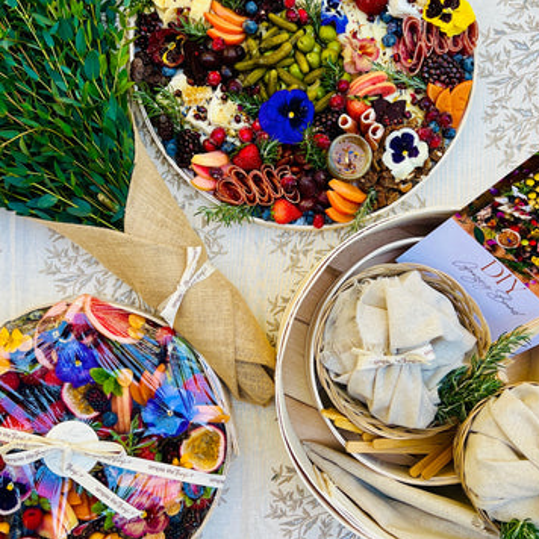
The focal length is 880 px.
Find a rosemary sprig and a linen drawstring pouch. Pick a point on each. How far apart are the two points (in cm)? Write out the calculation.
Rosemary sprig: pixel (477, 377), depth ≈ 91.5 cm
Linen drawstring pouch: pixel (394, 347), depth ≈ 89.0 cm
Gap in the image plane ≈ 9.6 cm
Depth gap = 91.5 - 89.0 = 2.5 cm
Distance = sqrt(gap in the image plane^2 + depth gap^2) = sqrt(9.6^2 + 2.5^2) = 9.9 cm
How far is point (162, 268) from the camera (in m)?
1.009
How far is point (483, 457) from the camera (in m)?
0.847
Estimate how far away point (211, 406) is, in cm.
99.1
